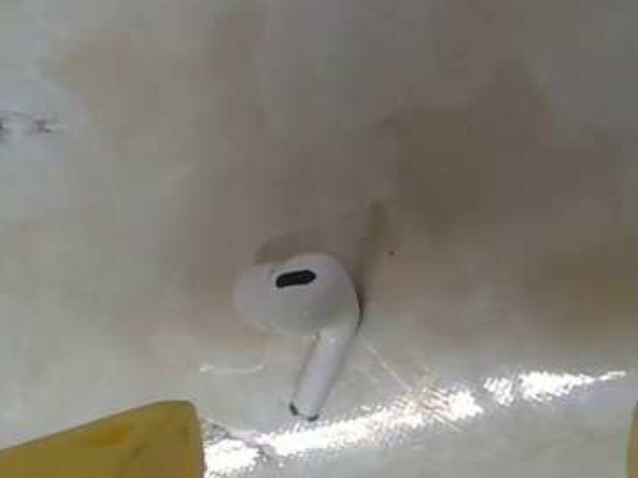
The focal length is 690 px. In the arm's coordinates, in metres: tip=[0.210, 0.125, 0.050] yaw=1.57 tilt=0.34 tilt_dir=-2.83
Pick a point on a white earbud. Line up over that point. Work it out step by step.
White earbud: pixel (301, 308)
Going straight down, the gripper lands at: (437, 328)
Error right in the image ~ -0.025 m
Error up in the image ~ 0.005 m
Image right, in the arm's axes = (cos(yaw), sin(yaw)) = (cos(1.57), sin(1.57)) = (0.001, 1.000)
Image up, in the arm's axes = (-sin(yaw), cos(yaw)) = (-1.000, 0.001)
Move = error right * image right + error up * image up = -0.025 * (0.001, 1.000) + 0.005 * (-1.000, 0.001) = (-0.005, -0.025) m
Target = tip + move = (0.210, 0.125) + (-0.005, -0.025) = (0.205, 0.100) m
Distance to move = sqrt((-0.005)**2 + (-0.025)**2) = 0.025 m
Lined up to begin with (within 0.02 m)? 0.025 >= 0.02, so no
